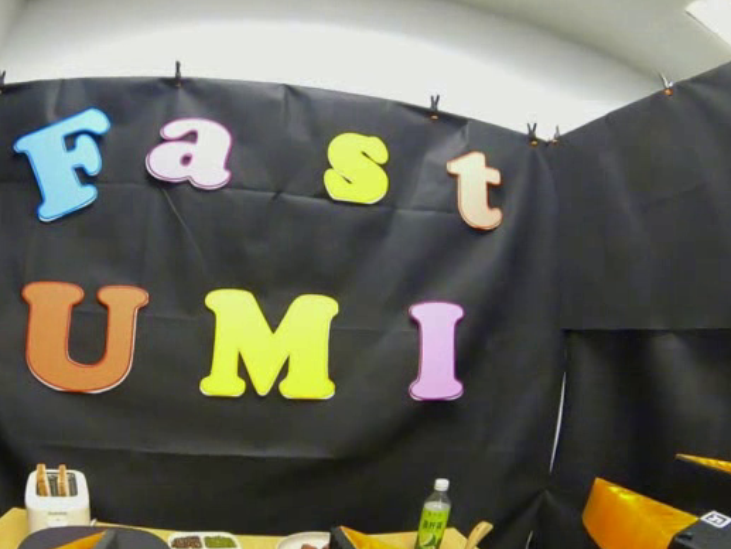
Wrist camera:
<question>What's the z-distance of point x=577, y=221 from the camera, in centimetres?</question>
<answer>136.1</answer>
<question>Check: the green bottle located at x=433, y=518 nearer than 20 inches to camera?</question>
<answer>No.</answer>
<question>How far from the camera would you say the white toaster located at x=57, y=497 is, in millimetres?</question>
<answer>553</answer>
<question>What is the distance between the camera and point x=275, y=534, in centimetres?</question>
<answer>93.1</answer>
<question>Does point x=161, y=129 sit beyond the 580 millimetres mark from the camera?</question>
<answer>Yes.</answer>
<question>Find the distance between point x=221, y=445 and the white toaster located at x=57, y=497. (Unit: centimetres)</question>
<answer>42.8</answer>
